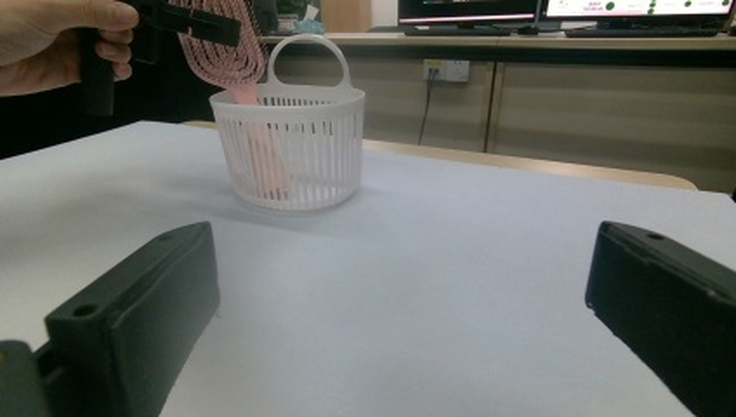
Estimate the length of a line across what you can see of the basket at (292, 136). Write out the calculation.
True span ≈ 12.7 cm
Opposite edges: (223, 144), (364, 107)
Apparent span = √((364 - 223)² + (144 - 107)²) = 146 px
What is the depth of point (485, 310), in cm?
22.2
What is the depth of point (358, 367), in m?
0.189
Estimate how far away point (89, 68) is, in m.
0.315
